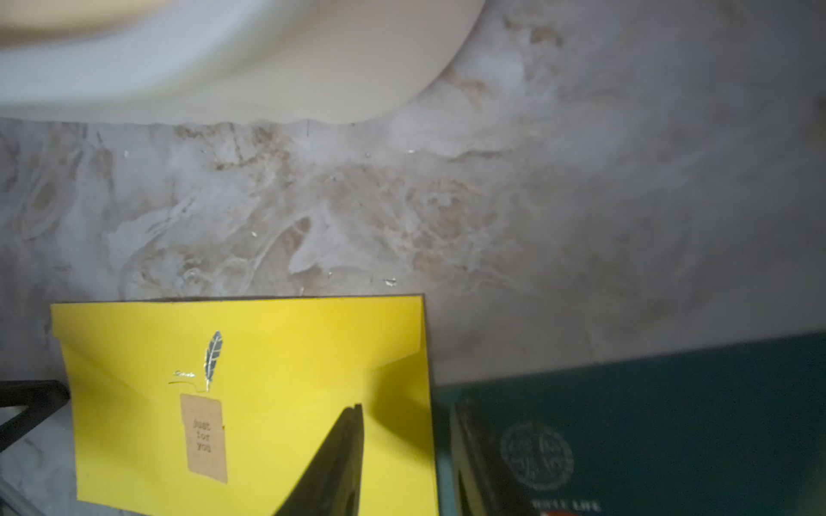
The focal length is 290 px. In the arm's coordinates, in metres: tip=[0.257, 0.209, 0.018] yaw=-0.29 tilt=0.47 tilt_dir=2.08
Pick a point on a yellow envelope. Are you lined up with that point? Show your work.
Yellow envelope: pixel (311, 357)
Spot straight below the gripper: (412, 413)
Error right in the picture ≈ -0.040 m
Error up in the picture ≈ 0.012 m
Picture right, in the arm's axes = (cos(yaw), sin(yaw)) = (cos(-0.29), sin(-0.29)) = (0.958, -0.286)
Picture up, in the arm's axes = (-sin(yaw), cos(yaw)) = (0.286, 0.958)
Move = error right * picture right + error up * picture up = -0.040 * (0.958, -0.286) + 0.012 * (0.286, 0.958) = (-0.035, 0.023) m
Goal = tip + move = (0.257, 0.209) + (-0.035, 0.023) = (0.222, 0.232) m
Distance to move = sqrt((-0.035)^2 + 0.023^2) = 0.042 m
Lined up (within 0.02 m)? 0.042 >= 0.02, so no
